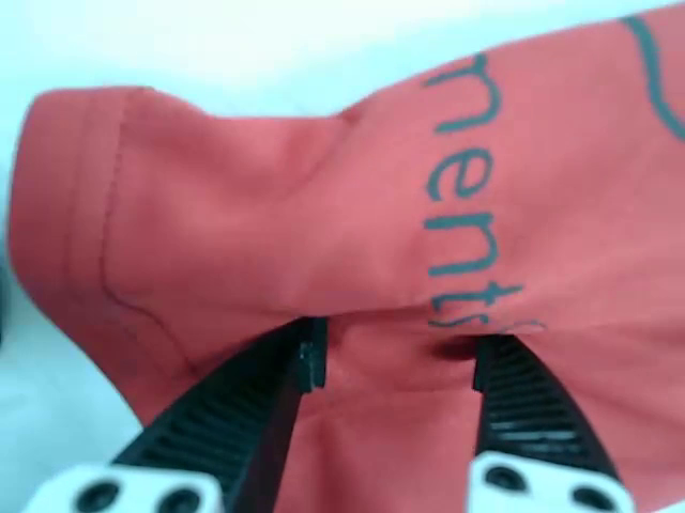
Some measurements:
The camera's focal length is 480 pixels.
How far back from the lens is point 283,374? A rough figure will do.

It's roughly 0.10 metres from the lens.

Which is closer to the camera if you compare point 554,478 and point 17,482?

I'd say point 554,478.

Need depth of point 187,442 from the camera. A rough figure will do.

About 0.09 metres.

quick q: point 207,483 under 0.2 metres from the cam? Reply YES or NO.

YES

